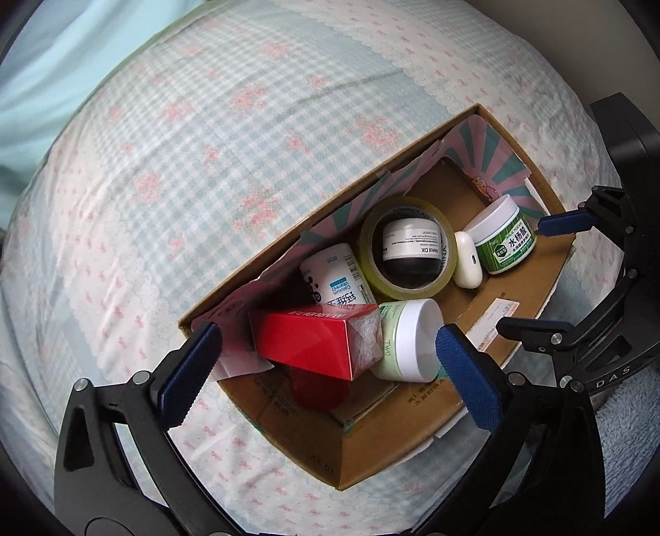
Question: What is the depth value of the tape roll at (406, 247) (cm)? Return JSON.
Answer: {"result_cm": 20.7}

Question: distance from camera to the white bottle at (334, 284) (cm)? Return JSON.
Answer: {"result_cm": 20.2}

Question: Compute the depth difference, the white earbud case at (466, 264) minus the cardboard box at (412, 432). Give it in cm. Return JSON.
Answer: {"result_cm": 7.2}

